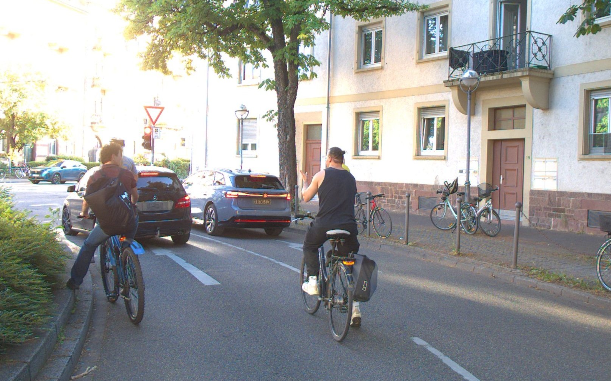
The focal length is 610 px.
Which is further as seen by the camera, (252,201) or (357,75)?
(357,75)

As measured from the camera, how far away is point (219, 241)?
13.0 metres

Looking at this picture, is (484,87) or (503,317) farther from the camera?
(484,87)

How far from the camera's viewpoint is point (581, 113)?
49.5ft

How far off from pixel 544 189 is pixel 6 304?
14.3 meters

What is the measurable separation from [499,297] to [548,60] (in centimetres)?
996

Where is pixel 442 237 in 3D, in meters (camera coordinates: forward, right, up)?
(13.79, 3.10, -1.02)

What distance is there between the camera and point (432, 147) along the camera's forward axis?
20206mm

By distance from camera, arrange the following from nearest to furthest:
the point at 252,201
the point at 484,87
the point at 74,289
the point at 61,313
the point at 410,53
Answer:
1. the point at 61,313
2. the point at 74,289
3. the point at 252,201
4. the point at 484,87
5. the point at 410,53

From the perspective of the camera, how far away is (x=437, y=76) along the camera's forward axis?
19513 mm

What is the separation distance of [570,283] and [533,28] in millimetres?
9820

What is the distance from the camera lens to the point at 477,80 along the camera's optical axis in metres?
14.7

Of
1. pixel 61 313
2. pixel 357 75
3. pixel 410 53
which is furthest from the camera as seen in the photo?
pixel 357 75

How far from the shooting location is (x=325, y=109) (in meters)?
23.8

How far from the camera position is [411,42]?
2042cm

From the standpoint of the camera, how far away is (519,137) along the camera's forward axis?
55.8ft

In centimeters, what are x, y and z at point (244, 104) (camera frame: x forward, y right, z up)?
(2698, -268, 362)

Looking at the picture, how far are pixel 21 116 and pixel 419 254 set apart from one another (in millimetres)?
42907

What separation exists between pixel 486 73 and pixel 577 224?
452 cm

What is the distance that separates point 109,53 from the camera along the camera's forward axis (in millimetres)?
63522

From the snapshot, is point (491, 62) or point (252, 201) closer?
point (252, 201)

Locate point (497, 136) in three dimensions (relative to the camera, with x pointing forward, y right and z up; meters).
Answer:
(17.51, 5.52, 1.50)

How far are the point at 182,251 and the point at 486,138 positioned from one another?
10.2 meters
